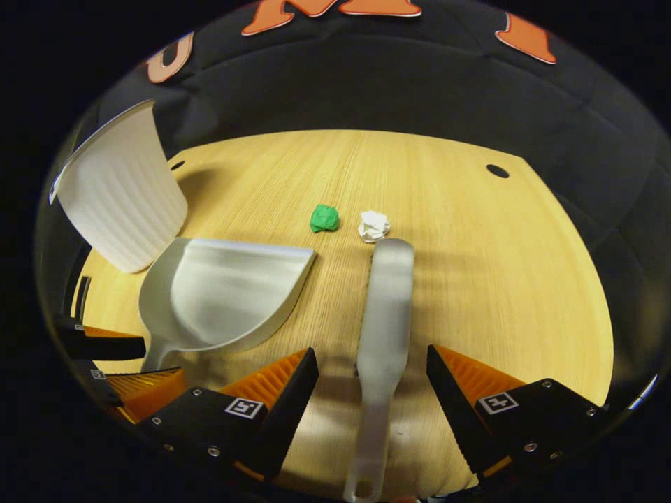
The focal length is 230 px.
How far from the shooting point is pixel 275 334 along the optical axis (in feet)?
0.581

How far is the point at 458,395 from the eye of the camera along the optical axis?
6.8 cm

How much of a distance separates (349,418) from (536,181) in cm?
53.8

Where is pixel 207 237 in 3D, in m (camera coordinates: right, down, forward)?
(-0.168, -0.021, 0.257)

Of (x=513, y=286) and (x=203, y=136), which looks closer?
(x=513, y=286)

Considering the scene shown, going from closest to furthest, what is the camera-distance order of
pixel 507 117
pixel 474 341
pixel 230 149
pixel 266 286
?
pixel 474 341
pixel 266 286
pixel 507 117
pixel 230 149

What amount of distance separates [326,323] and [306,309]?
0.078ft

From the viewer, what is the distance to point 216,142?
531mm

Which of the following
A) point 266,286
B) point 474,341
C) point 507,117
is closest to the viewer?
point 474,341

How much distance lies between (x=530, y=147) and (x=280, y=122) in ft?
2.071

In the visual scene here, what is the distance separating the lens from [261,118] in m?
0.453

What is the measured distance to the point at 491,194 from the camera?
269 mm

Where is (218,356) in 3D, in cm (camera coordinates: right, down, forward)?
(-11.1, 10.6, 16.3)

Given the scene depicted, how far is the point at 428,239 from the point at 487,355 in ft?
0.495

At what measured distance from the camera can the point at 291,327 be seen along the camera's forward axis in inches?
7.10

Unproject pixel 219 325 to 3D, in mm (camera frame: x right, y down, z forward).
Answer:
(-117, 80, 188)

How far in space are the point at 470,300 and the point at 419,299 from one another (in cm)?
5.1

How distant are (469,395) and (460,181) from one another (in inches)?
13.05

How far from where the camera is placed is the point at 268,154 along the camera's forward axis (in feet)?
1.328

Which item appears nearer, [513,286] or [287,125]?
[513,286]

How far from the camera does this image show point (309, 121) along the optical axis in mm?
449

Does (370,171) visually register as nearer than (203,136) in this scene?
Yes

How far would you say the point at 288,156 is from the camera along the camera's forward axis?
1.248 ft
